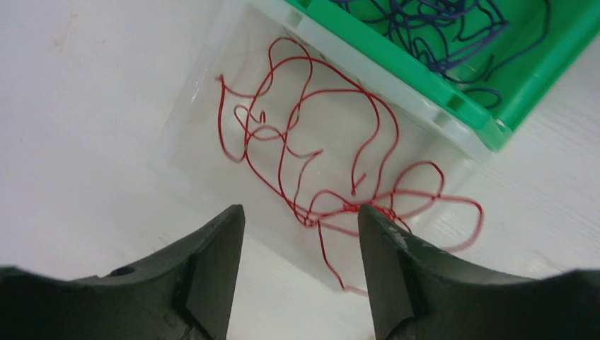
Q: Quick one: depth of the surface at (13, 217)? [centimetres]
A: 29.9
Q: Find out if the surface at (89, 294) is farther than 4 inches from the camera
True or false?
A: false
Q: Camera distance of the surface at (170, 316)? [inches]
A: 2.6
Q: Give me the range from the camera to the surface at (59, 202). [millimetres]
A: 288
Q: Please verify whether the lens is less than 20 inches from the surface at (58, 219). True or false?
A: true
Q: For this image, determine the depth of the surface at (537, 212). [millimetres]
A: 234
